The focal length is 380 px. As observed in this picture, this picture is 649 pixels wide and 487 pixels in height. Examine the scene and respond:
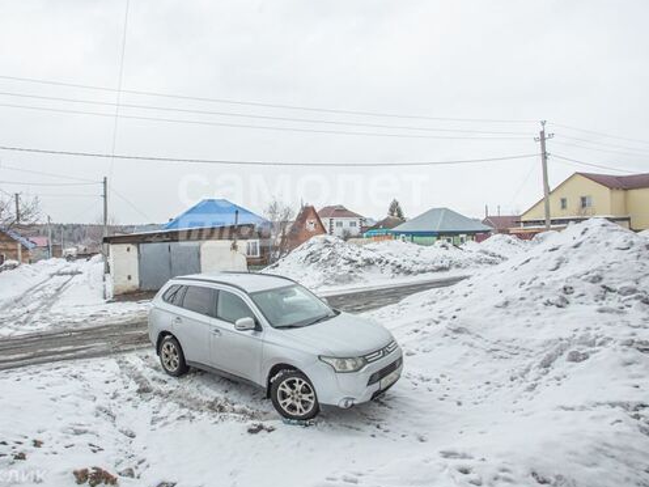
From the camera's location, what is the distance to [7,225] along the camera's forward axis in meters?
29.7

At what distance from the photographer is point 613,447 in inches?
144

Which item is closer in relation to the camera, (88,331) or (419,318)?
(419,318)

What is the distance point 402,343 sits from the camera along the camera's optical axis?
24.5 feet

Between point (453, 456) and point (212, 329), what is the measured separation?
3.60 meters

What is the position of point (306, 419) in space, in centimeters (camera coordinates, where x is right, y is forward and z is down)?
(-23, 479, 215)

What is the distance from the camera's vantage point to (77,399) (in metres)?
5.34

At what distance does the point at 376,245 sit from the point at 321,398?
23.5 meters

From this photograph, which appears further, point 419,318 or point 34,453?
point 419,318

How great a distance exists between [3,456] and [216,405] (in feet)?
8.30

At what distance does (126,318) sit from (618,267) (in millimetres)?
13294

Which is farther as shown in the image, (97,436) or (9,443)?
(97,436)

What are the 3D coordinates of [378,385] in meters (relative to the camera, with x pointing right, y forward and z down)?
(0.65, 4.85, 1.73)

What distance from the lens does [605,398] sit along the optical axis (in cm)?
462

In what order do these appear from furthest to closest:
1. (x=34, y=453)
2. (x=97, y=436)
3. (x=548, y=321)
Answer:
(x=548, y=321), (x=97, y=436), (x=34, y=453)

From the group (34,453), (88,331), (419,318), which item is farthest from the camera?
(88,331)

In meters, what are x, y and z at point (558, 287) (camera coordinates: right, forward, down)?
(4.59, 8.09, 0.86)

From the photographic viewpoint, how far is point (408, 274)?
22.6 meters

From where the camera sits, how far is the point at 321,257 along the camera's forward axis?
2306 centimetres

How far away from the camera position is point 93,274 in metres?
29.8

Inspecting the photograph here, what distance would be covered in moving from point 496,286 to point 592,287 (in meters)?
1.70

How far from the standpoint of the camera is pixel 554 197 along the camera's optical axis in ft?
164

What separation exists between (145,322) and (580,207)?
50.9 metres
